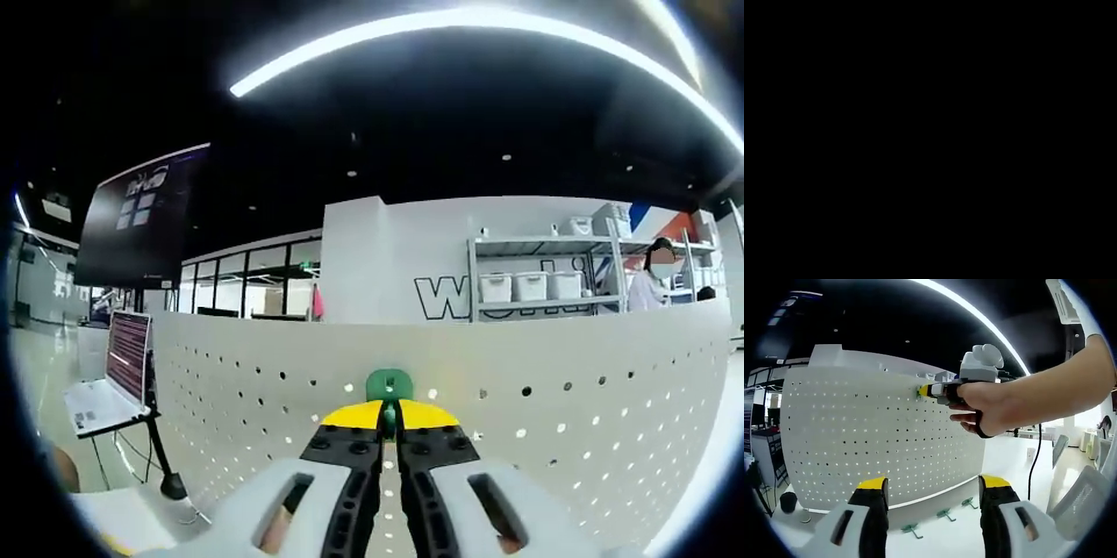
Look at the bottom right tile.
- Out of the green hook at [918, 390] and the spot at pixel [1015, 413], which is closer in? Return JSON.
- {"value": "spot at pixel [1015, 413]"}
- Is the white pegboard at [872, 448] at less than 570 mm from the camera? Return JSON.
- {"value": true}
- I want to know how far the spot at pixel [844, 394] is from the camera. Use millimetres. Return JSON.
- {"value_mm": 212}
